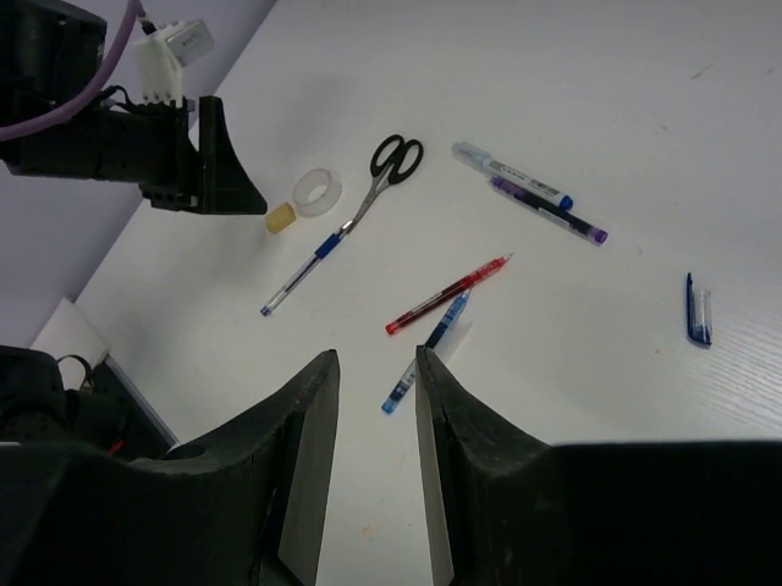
### Teleop check — nudging the hand 7 cm forward, would it still be short of the blue pen @ [449, 319]? Reply YES or NO.
YES

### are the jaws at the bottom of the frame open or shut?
Open, with a gap between them

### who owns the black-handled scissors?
Can't tell who owns the scissors from a photo.

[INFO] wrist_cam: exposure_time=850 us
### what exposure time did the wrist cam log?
The log shows an exposure time of 850 us.

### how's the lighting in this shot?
It's fairly dim, with the tabletop looking grey and the grippers nearly black.

